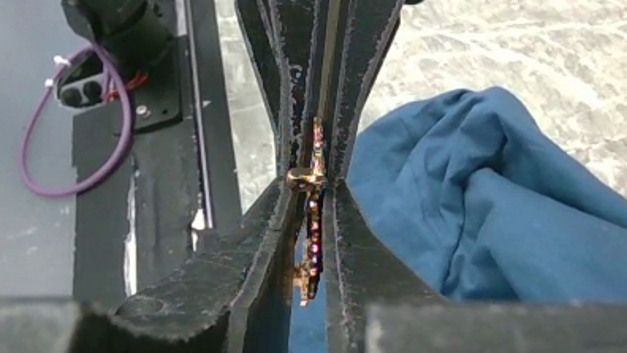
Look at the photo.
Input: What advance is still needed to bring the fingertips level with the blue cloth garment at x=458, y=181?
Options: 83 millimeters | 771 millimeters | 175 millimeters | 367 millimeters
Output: 175 millimeters
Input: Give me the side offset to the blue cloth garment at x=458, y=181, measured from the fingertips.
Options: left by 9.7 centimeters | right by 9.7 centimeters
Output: right by 9.7 centimeters
